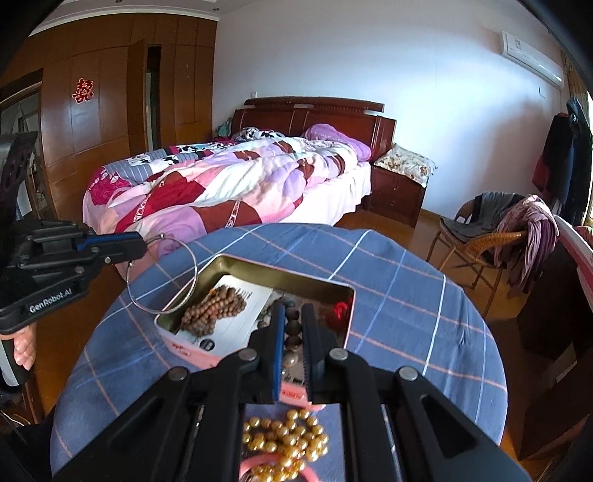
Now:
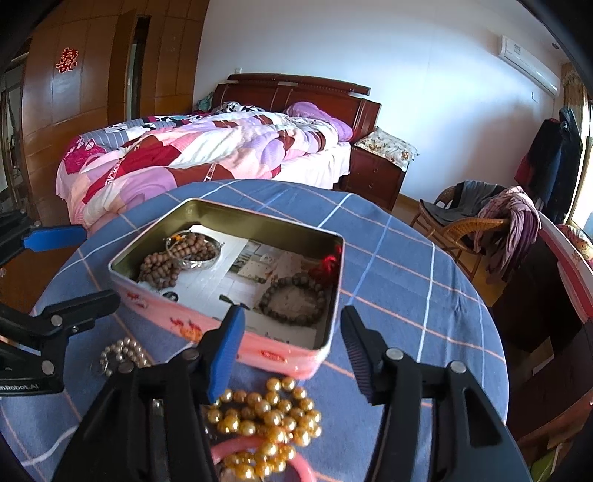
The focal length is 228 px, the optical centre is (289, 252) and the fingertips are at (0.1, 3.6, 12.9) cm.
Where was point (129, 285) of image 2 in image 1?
[173, 338]
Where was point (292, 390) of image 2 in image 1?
[307, 419]
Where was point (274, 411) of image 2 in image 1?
[291, 434]
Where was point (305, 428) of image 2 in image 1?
[315, 448]
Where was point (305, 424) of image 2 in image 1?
[315, 445]
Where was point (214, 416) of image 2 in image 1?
[245, 438]
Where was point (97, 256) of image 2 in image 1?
[139, 305]
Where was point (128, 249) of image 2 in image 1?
[171, 305]
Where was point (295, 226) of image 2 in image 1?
[311, 279]
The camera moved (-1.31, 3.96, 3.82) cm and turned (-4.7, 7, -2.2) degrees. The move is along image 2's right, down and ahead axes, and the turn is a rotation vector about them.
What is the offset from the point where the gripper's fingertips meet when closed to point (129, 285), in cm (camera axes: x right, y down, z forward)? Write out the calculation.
In image 1: (173, 338)
Lens distortion: too large to triangulate
Estimated depth ≈ 14.9 cm
Right of the camera ≈ -12.9 cm
Down from the camera ≈ 2.6 cm
From the fingertips = (right, down, depth) - fingertips = (-12.9, 2.6, 14.9) - (0.1, 3.6, 12.9) = (-13.0, -1.0, 2.0) cm
Between the fingers? no
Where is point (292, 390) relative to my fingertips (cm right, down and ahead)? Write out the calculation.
In image 1: (307, 419)
Lens distortion: too large to triangulate
Estimated depth ≈ 14.5 cm
Right of the camera ≈ 0.3 cm
Down from the camera ≈ 10.1 cm
From the fingertips = (right, down, depth) - fingertips = (0.3, 10.1, 14.5) - (0.1, 3.6, 12.9) = (0.2, 6.5, 1.6) cm
Between the fingers? no
